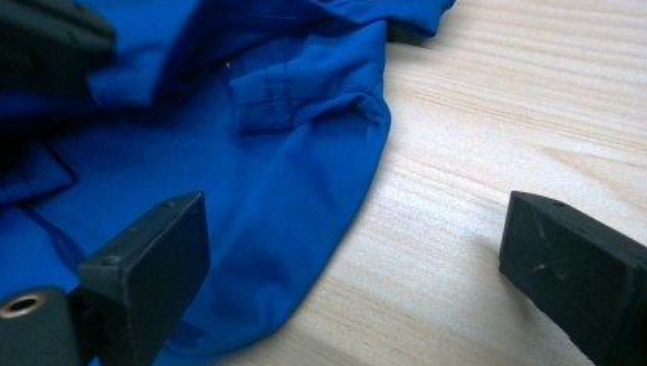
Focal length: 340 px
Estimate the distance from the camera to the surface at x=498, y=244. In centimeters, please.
10.2 cm

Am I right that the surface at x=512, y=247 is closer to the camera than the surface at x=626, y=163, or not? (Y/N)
Y

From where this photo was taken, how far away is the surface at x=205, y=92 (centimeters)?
13.0 cm

